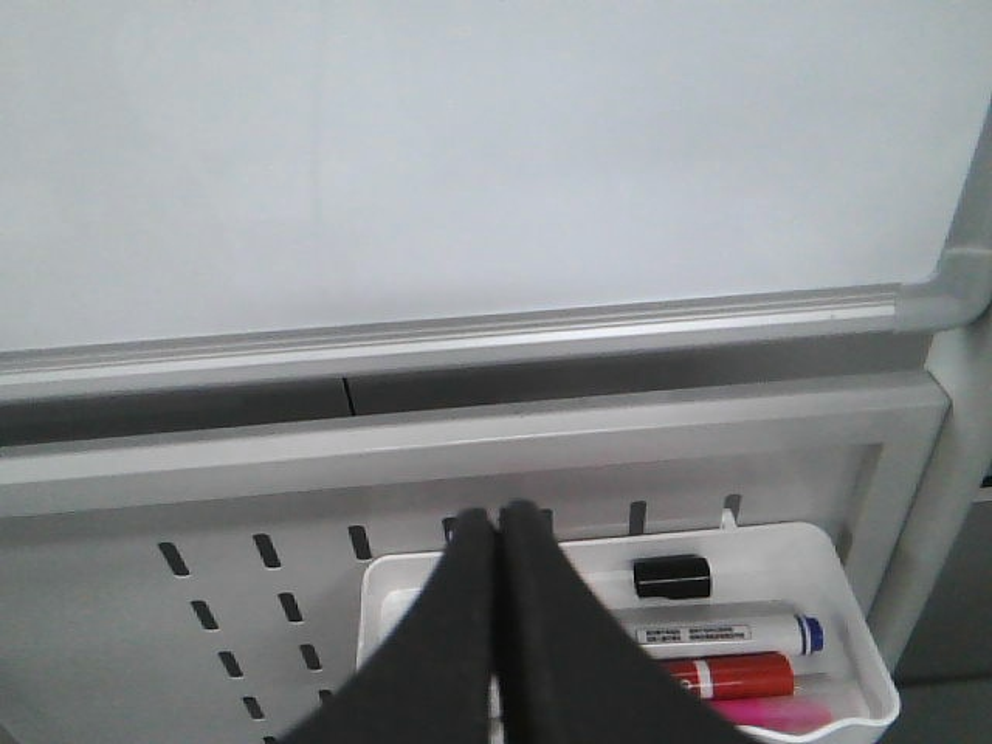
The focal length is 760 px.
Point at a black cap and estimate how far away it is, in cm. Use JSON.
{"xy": [673, 577], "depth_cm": 33.4}
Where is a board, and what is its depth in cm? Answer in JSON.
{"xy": [467, 157], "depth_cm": 24.6}
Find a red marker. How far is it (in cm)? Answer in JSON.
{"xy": [738, 678], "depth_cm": 31.3}
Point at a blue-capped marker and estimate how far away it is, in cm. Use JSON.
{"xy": [729, 633], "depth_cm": 32.3}
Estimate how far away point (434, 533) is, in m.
0.352
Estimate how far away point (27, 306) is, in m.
0.265
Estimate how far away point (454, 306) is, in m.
0.288
